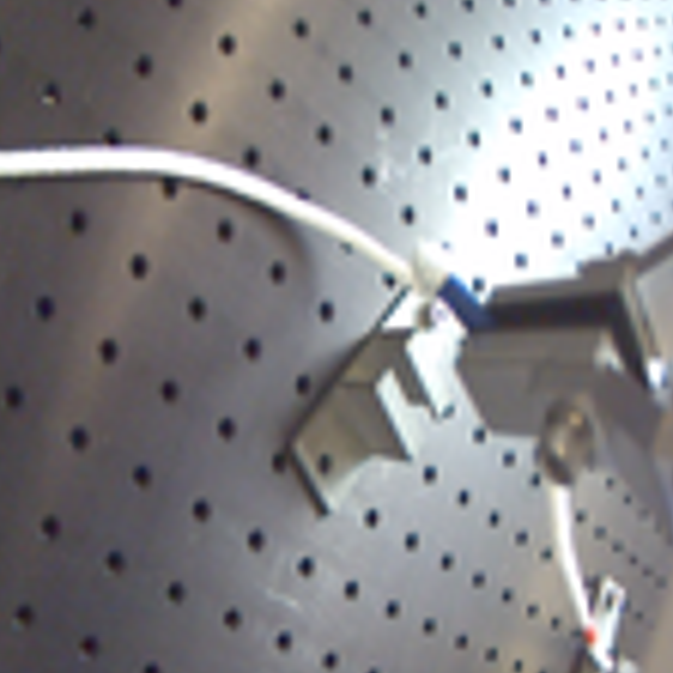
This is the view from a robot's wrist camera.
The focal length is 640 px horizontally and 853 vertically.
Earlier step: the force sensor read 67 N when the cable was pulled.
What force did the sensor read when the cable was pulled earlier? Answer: 67 N
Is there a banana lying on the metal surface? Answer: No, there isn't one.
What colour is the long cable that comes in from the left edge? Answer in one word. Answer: White
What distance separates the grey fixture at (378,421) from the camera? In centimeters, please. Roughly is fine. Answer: 24 cm
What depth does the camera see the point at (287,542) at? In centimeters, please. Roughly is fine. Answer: 25 cm
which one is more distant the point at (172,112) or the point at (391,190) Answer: the point at (391,190)
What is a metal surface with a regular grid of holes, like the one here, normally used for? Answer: It is normally used for mounting parts and equipment at chosen positions.
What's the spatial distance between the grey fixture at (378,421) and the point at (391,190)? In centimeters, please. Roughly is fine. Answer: 8 cm
